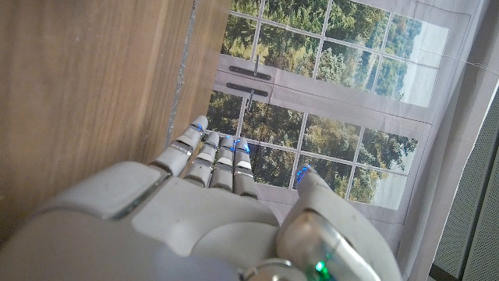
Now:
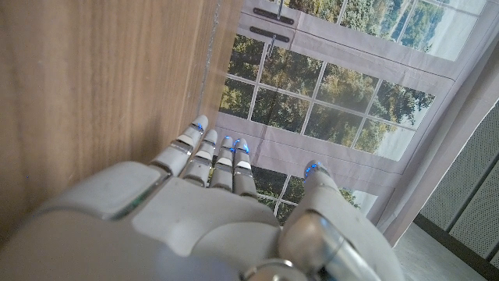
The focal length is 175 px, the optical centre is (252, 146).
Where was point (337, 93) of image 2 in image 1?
[322, 142]
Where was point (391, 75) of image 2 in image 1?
[372, 122]
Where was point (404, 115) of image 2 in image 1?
[392, 161]
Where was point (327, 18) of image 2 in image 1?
[303, 73]
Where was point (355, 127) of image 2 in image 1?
[346, 177]
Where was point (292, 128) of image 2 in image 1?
[279, 182]
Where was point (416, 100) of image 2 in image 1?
[401, 145]
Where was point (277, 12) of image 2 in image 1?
[254, 69]
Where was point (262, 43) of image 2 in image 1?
[240, 98]
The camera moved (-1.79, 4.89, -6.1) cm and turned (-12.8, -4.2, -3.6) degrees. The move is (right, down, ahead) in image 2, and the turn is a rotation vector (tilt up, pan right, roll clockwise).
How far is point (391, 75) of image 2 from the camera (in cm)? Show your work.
Match in image 1: (372, 122)
Lens distortion: small, but non-square pixels can throw off triangulation
Depth by eye ≈ 56.9 cm
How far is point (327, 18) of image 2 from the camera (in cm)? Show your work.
Match in image 1: (303, 73)
Lens distortion: small, but non-square pixels can throw off triangulation
Depth by eye ≈ 52.3 cm
